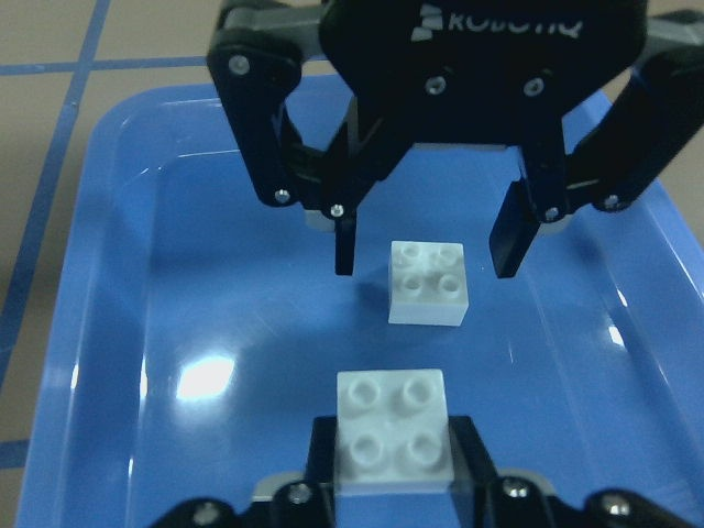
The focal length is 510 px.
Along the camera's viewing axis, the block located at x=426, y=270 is 22cm out.
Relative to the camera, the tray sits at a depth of 23cm.
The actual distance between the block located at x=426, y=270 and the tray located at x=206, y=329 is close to 10cm.
